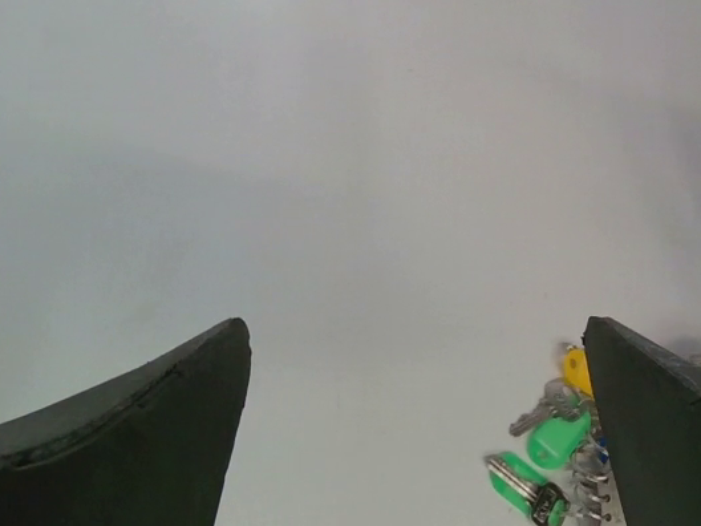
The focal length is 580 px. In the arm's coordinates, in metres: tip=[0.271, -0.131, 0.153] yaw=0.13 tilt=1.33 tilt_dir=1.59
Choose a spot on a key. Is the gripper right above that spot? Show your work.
Key: pixel (543, 502)
Going straight down, the gripper lands at: (294, 415)
Offset right in the picture ≈ 0.132 m
Offset up in the picture ≈ -0.036 m
Picture right, in the arm's axes = (cos(yaw), sin(yaw)) = (cos(0.13), sin(0.13)) = (0.992, 0.130)
Picture up, in the arm's axes = (-sin(yaw), cos(yaw)) = (-0.130, 0.992)
Move = offset right × picture right + offset up × picture up = 0.132 × (0.992, 0.130) + (-0.036) × (-0.130, 0.992) = (0.136, -0.019) m
Goal = tip + move = (0.271, -0.131) + (0.136, -0.019) = (0.407, -0.150) m
Distance to move = √(0.136² + (-0.019)²) = 0.137 m
Lined up (within 0.02 m)? 0.137 ≥ 0.02, so no
